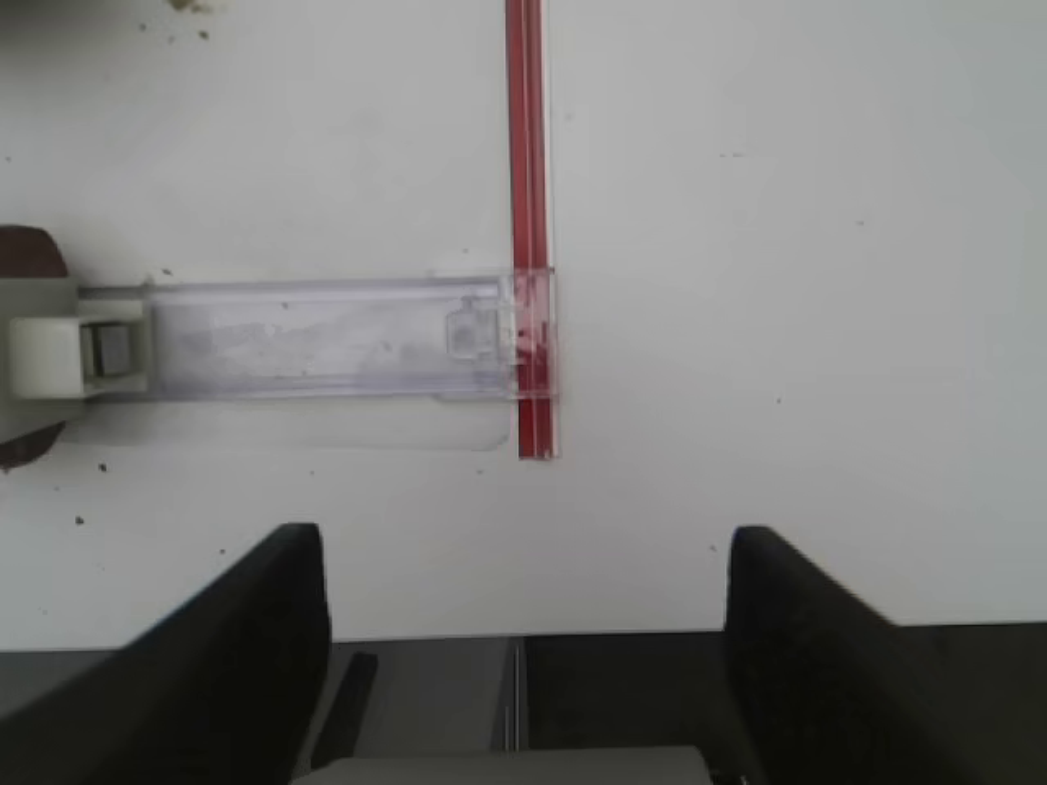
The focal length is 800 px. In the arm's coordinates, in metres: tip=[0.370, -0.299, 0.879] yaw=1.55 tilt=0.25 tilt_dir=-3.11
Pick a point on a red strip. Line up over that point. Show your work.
Red strip: pixel (529, 375)
Going straight down, the gripper lands at: (529, 423)
Error right in the picture: about 0.000 m
Error up in the picture: about 0.015 m
Picture right, in the arm's axes = (cos(yaw), sin(yaw)) = (cos(1.55), sin(1.55)) = (0.021, 1.000)
Picture up, in the arm's axes = (-sin(yaw), cos(yaw)) = (-1.000, 0.021)
Move = error right * picture right + error up * picture up = 0.000 * (0.021, 1.000) + 0.015 * (-1.000, 0.021) = (-0.015, 0.000) m
Target = tip + move = (0.370, -0.299) + (-0.015, 0.000) = (0.355, -0.299) m
Length of the move = sqrt((-0.015)^2 + 0.000^2) = 0.015 m
Lined up before the move (within 0.02 m)? 0.015 < 0.02, so yes
